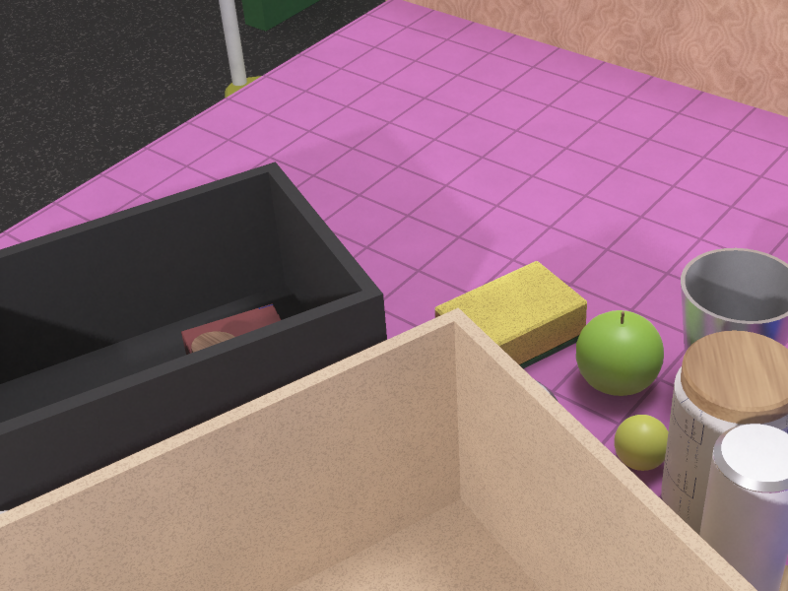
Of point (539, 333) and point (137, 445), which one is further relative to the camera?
point (539, 333)

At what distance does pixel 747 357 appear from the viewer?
75.0cm

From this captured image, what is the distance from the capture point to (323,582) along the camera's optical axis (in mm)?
791

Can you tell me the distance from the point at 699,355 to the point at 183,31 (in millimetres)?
2939

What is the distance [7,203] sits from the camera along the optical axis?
282.0 centimetres

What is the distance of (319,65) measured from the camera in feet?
4.426

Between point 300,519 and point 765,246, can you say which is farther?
point 765,246

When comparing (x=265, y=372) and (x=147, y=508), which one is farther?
(x=265, y=372)

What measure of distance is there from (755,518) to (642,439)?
0.157m

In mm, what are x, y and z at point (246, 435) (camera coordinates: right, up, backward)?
(-86, -82, -690)

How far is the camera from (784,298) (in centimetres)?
87.4

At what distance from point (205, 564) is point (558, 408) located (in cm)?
24.1

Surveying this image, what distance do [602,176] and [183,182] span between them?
41.2 cm

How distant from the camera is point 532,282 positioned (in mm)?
963

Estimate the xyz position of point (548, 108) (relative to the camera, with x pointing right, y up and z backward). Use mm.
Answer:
(162, 196, -1246)

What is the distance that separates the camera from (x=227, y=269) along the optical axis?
100.3cm

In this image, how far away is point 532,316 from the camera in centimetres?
93.0
